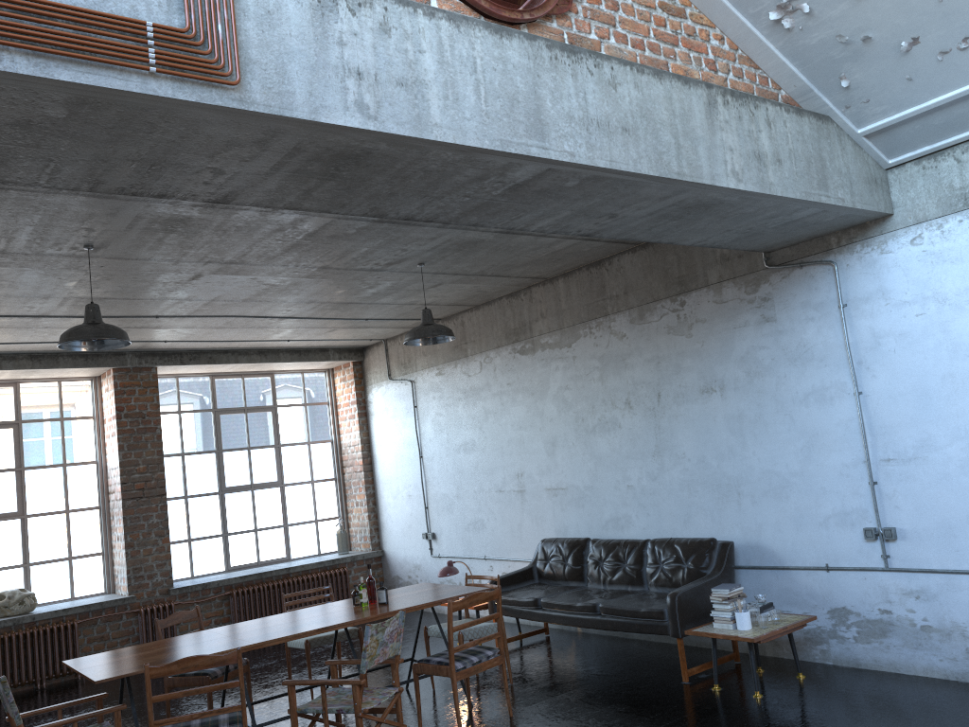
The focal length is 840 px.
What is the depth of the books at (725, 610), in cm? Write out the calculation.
Endpoints: (712, 609), (737, 611)
Actual size ≈ 19.8 cm
Apparent size = √((737 − 712)² + (611 − 609)²) = 25 px
Depth = focal length × actual size / apparent size = 840 × 19.8 / 25 = 665.3 cm
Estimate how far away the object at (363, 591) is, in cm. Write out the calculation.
Endpoints: (360, 577), (365, 609)
Actual size ≈ 26.4 cm
Apparent size = √((365 − 360)² + (609 − 577)²) = 32 px
Depth = focal length × actual size / apparent size = 840 × 26.4 / 32 = 693.0 cm
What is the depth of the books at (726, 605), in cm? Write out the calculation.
Endpoints: (712, 606), (737, 605)
Actual size ≈ 19.8 cm
Apparent size = √((737 − 712)² + (606 − 605)²) = 25 px
Depth = focal length × actual size / apparent size = 840 × 19.8 / 25 = 665.3 cm
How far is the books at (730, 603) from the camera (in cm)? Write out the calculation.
Endpoints: (711, 603), (744, 601)
Actual size ≈ 26.0 cm
Apparent size = √((744 − 711)² + (603 − 601)²) = 33 px
Depth = focal length × actual size / apparent size = 840 × 26.0 / 33 = 661.8 cm
